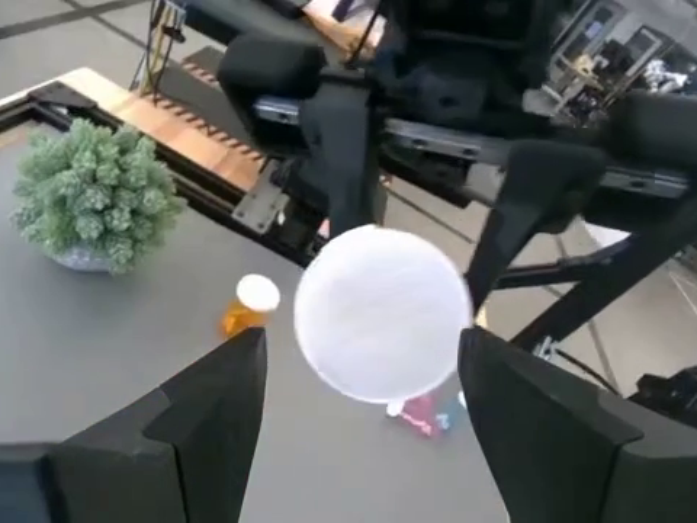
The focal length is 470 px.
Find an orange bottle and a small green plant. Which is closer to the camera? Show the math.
Orange bottle: pixel (254, 302), depth ≈ 47.5 cm
Small green plant: pixel (103, 205), depth ≈ 39.5 cm
Compare the depths: 39.5 < 47.5
Answer: small green plant
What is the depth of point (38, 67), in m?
2.06
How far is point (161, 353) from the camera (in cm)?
45.2
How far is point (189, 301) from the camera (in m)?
0.51
